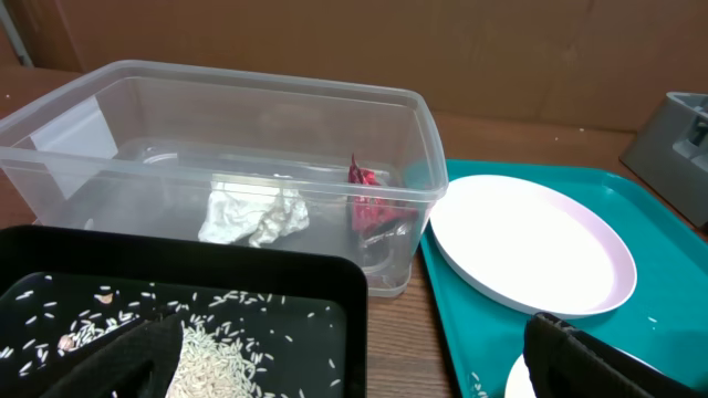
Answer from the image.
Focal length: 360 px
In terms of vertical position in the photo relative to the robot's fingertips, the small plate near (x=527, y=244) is further up.
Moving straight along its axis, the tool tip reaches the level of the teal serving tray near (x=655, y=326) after 14.9 cm.
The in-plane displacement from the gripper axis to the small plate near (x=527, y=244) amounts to 16.9 cm to the right and 12.3 cm down.
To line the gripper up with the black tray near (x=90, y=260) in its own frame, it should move 19.9 cm to the left and 8.6 cm down.
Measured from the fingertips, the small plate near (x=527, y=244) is 30.9 cm away.
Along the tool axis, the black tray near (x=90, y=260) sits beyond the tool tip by 14.9 cm.
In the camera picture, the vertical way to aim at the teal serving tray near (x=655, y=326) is down.
